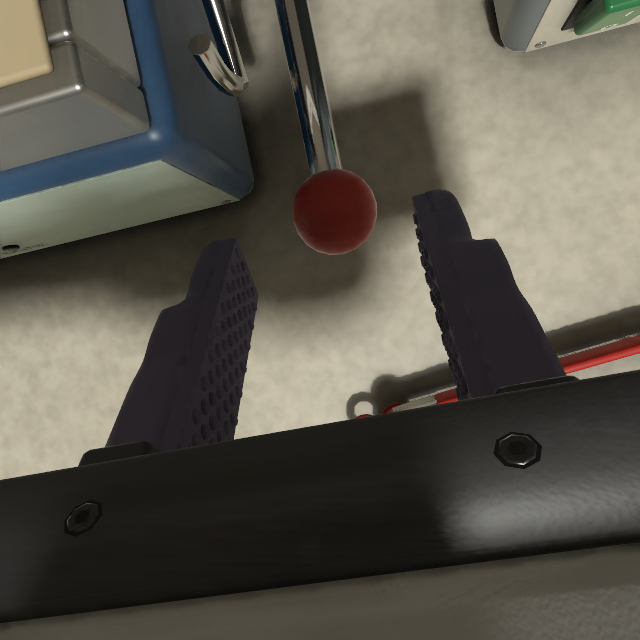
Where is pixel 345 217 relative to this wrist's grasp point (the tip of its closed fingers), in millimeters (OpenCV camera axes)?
(4, -10, 6)

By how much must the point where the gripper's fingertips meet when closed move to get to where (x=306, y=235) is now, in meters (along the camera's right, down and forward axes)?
(-0.007, -0.005, 0.013)

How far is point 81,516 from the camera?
0.066m

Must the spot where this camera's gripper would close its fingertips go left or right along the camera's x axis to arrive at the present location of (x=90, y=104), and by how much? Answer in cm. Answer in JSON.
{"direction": "left", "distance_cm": 5.6}

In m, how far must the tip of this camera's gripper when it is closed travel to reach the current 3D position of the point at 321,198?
0.016

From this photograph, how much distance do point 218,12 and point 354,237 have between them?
0.292 feet

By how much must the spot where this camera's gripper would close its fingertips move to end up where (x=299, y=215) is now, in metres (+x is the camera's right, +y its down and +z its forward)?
(-0.009, -0.011, 0.011)

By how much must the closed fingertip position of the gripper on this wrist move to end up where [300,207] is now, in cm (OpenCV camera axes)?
(-0.9, -1.3, 1.0)

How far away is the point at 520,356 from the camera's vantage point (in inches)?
3.39

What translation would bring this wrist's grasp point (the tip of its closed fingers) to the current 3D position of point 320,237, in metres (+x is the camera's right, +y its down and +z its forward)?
(-0.003, -0.004, 0.010)

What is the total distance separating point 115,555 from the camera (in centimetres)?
6.1

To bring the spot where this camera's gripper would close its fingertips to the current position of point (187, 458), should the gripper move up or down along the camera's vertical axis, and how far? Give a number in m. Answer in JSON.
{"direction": "down", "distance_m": 0.037}

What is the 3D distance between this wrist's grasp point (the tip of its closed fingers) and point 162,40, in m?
0.080

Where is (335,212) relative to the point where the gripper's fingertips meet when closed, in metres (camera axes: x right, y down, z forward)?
(0.001, -0.011, 0.006)

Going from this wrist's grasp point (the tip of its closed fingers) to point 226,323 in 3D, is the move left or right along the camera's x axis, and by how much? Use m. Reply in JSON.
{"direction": "left", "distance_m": 0.024}

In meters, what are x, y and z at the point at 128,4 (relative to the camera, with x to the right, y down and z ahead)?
(-0.054, -0.088, 0.156)

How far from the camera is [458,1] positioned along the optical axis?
0.236 m

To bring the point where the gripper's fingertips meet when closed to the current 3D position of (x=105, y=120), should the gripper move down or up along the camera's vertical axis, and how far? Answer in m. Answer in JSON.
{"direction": "up", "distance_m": 0.031}
